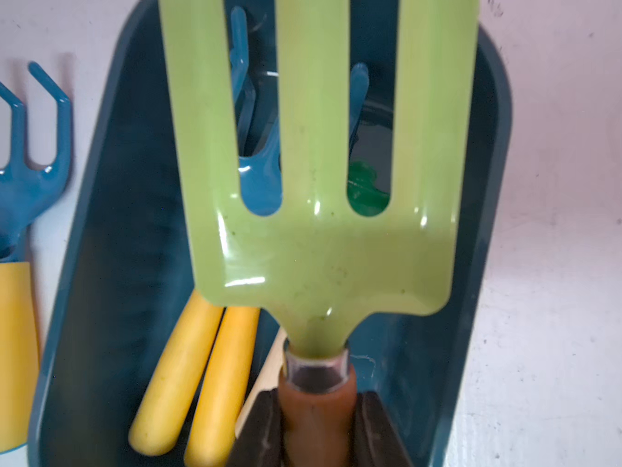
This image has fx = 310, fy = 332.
Does this frame include the light green three-tined hand rake? Answer yes or no.
yes
Let me know the depth of the point at (167, 292). I need it in mm. Just the number.
191
what is distance of the point at (607, 128) to the camera
I need it in mm. Just the number.
171
